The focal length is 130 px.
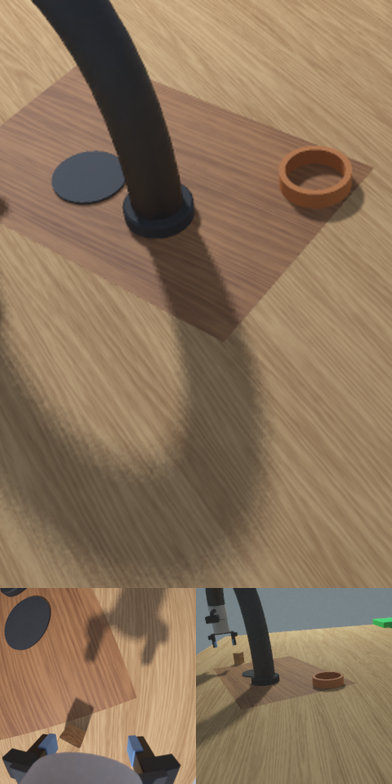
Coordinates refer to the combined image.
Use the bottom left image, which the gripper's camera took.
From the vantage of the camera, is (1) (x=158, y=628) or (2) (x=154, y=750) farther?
(2) (x=154, y=750)

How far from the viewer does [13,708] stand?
202mm

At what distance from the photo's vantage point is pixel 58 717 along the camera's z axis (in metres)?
0.194

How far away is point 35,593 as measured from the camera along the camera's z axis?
0.564ft

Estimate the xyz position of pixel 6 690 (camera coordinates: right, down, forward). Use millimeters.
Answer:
(-171, 9, 199)

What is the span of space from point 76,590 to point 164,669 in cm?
18.8

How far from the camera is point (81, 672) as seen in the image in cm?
18.2

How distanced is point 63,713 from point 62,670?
0.066 meters

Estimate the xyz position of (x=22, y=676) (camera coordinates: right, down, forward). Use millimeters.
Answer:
(-128, -17, 192)

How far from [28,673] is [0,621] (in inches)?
5.49

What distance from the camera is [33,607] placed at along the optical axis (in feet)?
0.563

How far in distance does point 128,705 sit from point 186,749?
15.6 centimetres

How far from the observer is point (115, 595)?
0.163m

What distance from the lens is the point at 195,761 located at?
7.28 inches

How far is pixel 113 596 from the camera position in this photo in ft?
0.537

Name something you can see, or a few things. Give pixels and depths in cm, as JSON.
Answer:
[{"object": "coaster", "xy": [27, 623], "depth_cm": 17.6}, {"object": "block", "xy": [70, 739], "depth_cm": 15.5}]
